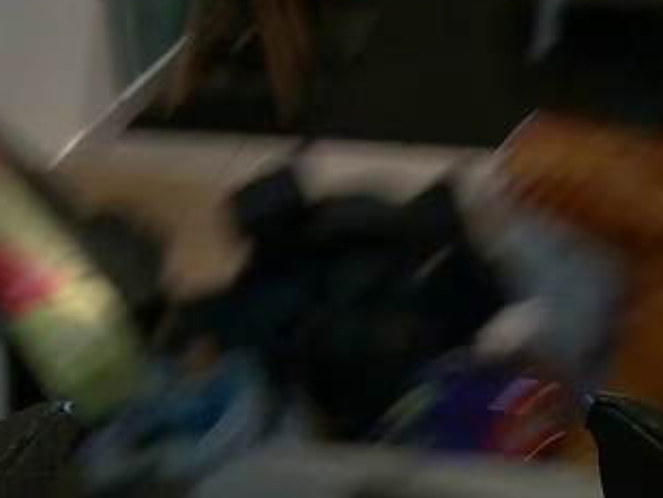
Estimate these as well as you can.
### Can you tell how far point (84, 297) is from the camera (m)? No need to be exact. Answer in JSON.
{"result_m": 0.26}

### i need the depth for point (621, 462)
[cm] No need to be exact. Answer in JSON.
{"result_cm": 10}

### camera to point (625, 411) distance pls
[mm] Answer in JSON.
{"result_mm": 102}

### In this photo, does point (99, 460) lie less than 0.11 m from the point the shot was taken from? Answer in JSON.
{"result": false}

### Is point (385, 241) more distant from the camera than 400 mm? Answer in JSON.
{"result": false}

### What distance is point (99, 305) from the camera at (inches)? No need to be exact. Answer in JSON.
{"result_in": 10}

